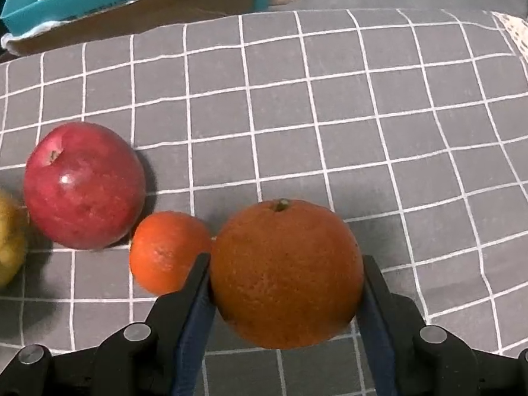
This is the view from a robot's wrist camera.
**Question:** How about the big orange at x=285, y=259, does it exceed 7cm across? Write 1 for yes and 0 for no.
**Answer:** 0

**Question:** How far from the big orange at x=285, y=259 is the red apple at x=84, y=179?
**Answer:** The distance is about 11.7cm.

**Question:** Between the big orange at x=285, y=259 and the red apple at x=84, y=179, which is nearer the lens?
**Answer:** The big orange is nearer the lens.

